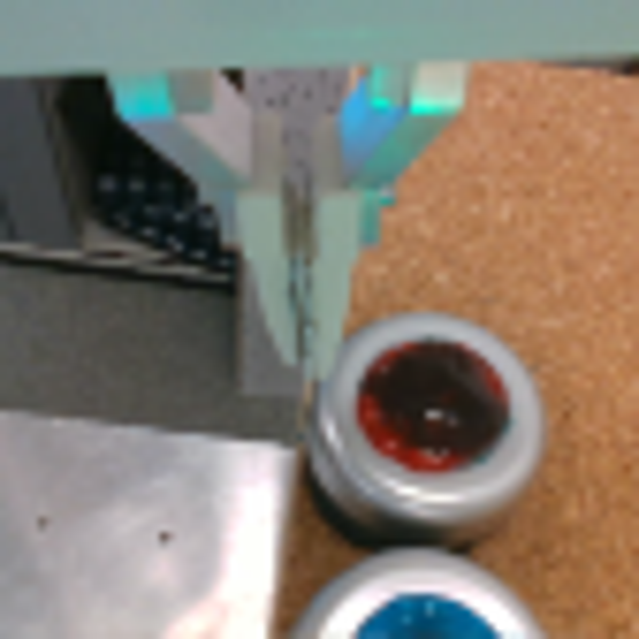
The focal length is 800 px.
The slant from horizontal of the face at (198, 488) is 1°.
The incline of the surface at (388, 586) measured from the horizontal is 8°.
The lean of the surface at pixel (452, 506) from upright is 52°.
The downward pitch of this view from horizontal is 56°.
